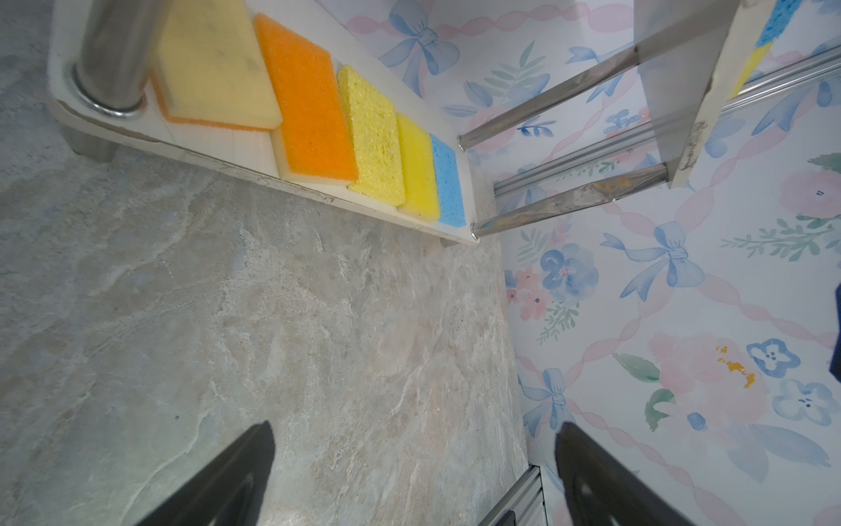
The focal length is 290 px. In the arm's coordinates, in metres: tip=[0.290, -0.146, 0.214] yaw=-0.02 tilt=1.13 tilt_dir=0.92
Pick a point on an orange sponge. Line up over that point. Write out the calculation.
Orange sponge: at (311, 141)
Spot straight below the gripper: (186, 413)
Offset right in the image ≈ 0.017 m
Offset up in the image ≈ 0.192 m
Image right, in the arm's axes = (cos(yaw), sin(yaw)) = (cos(-0.02), sin(-0.02)) = (1.000, -0.020)
Image up, in the arm's axes = (-sin(yaw), cos(yaw)) = (0.020, 1.000)
Move = offset right × image right + offset up × image up = 0.017 × (1.000, -0.020) + 0.192 × (0.020, 1.000) = (0.021, 0.192) m
Goal = tip + move = (0.290, -0.146) + (0.021, 0.192) = (0.311, 0.046) m
Distance to move = √(0.021² + 0.192²) = 0.193 m
Already lined up (within 0.02 m)? 0.193 ≥ 0.02, so no
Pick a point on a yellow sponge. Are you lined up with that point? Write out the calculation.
Yellow sponge: at (369, 110)
Spot straight below the gripper: (186, 413)
Offset right in the image ≈ 0.079 m
Offset up in the image ≈ 0.276 m
Image right, in the arm's axes = (cos(yaw), sin(yaw)) = (cos(-0.02), sin(-0.02)) = (1.000, -0.020)
Image up, in the arm's axes = (-sin(yaw), cos(yaw)) = (0.020, 1.000)
Move = offset right × image right + offset up × image up = 0.079 × (1.000, -0.020) + 0.276 × (0.020, 1.000) = (0.085, 0.274) m
Goal = tip + move = (0.290, -0.146) + (0.085, 0.274) = (0.375, 0.128) m
Distance to move = √(0.085² + 0.274²) = 0.287 m
Lined up (within 0.02 m)? 0.287 ≥ 0.02, so no
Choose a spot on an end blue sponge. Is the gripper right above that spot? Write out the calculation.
End blue sponge: at (451, 201)
Spot straight below the gripper: (186, 413)
Offset right in the image ≈ 0.253 m
Offset up in the image ≈ 0.259 m
Image right, in the arm's axes = (cos(yaw), sin(yaw)) = (cos(-0.02), sin(-0.02)) = (1.000, -0.020)
Image up, in the arm's axes = (-sin(yaw), cos(yaw)) = (0.020, 1.000)
Move = offset right × image right + offset up × image up = 0.253 × (1.000, -0.020) + 0.259 × (0.020, 1.000) = (0.258, 0.254) m
Goal = tip + move = (0.290, -0.146) + (0.258, 0.254) = (0.548, 0.108) m
Distance to move = √(0.258² + 0.254²) = 0.362 m
Lined up (within 0.02 m)? 0.362 ≥ 0.02, so no
